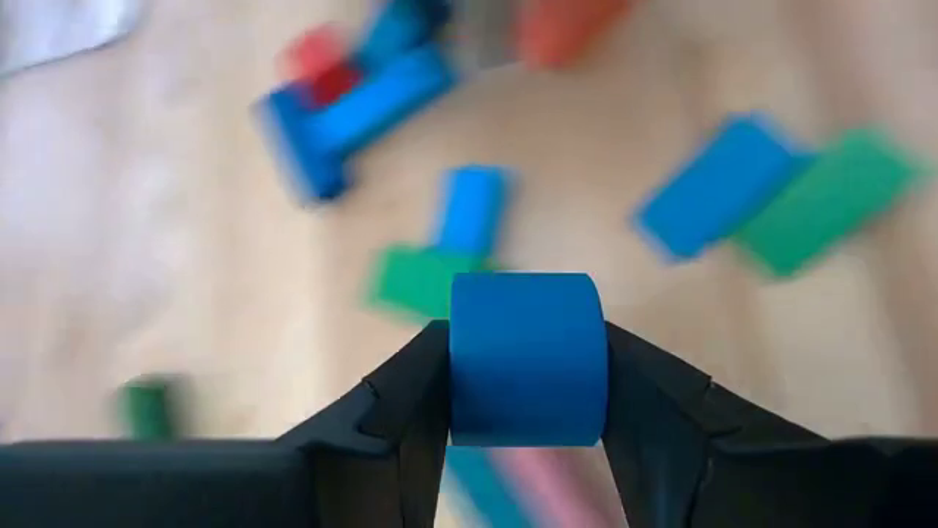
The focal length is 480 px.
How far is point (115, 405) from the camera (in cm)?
26.5
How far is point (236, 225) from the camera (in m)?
0.268
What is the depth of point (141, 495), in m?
0.037
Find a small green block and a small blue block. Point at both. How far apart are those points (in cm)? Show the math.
Small green block: pixel (861, 173), depth ≈ 17.0 cm
Small blue block: pixel (724, 185), depth ≈ 18.7 cm
Gap in the image plane ≈ 4.1 cm
Depth gap = 18.7 − 17.0 = 1.7 cm
Distance = √(gap in the image plane² + depth gap²) = √(4.1² + 1.7²) = 4.4 cm
